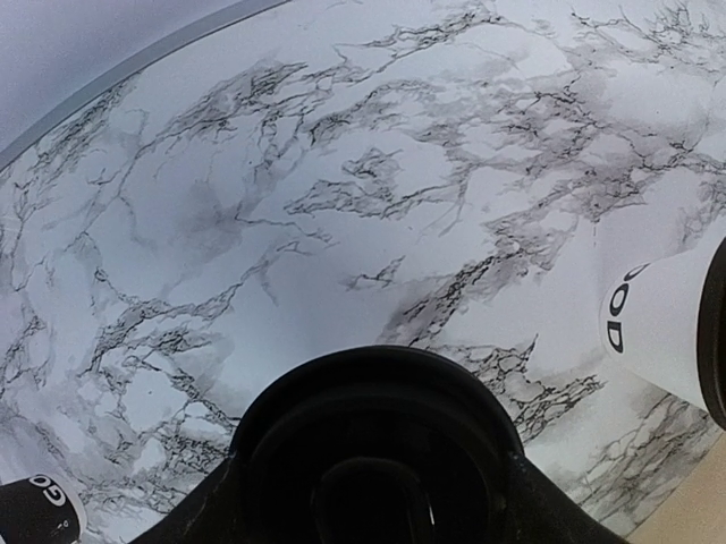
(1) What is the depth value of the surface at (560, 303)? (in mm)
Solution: About 205 mm.
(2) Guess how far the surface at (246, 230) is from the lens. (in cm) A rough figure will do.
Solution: 22 cm.
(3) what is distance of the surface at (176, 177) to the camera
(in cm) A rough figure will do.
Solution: Close to 23 cm.
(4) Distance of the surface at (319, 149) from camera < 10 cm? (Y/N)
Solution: N
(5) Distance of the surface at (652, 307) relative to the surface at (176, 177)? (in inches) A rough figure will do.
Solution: I get 11 in.
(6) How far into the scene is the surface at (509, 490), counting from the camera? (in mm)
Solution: 74 mm, roughly.
